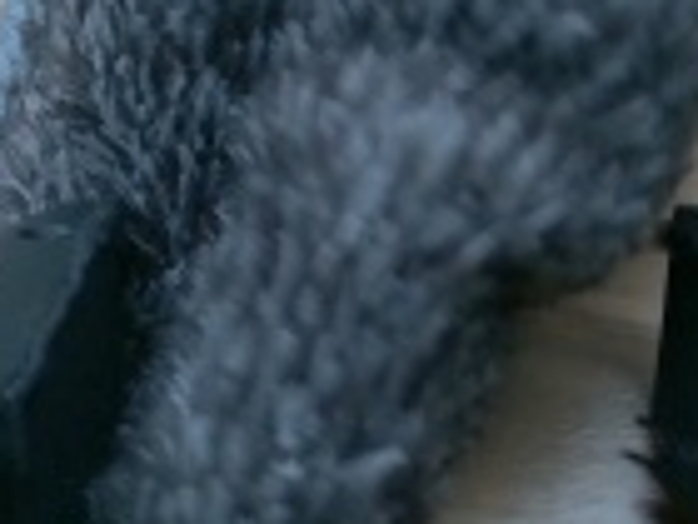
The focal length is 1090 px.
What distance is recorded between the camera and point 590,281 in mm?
85

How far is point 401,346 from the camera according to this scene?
0.078 meters

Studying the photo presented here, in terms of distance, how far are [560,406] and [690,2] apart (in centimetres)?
5.2

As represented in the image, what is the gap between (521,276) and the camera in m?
0.081

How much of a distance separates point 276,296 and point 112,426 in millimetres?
21

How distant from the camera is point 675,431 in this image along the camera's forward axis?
10.2 cm

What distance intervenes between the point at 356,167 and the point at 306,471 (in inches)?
0.87

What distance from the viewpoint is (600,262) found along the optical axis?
83 millimetres

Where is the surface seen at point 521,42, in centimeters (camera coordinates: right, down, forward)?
(1.2, -1.6, 7.9)

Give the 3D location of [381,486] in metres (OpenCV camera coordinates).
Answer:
(0.002, 0.016, 0.077)

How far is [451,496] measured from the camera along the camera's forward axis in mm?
114

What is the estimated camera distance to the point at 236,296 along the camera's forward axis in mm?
81

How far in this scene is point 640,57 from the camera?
3.10 inches

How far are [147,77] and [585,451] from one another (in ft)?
0.193

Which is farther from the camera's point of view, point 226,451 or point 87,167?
point 87,167

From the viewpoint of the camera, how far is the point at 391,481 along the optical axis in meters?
0.077

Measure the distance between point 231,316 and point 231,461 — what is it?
0.011 meters

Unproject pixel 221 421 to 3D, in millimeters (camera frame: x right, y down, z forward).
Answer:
(-9, 11, 78)

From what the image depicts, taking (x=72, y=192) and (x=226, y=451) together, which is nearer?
(x=226, y=451)
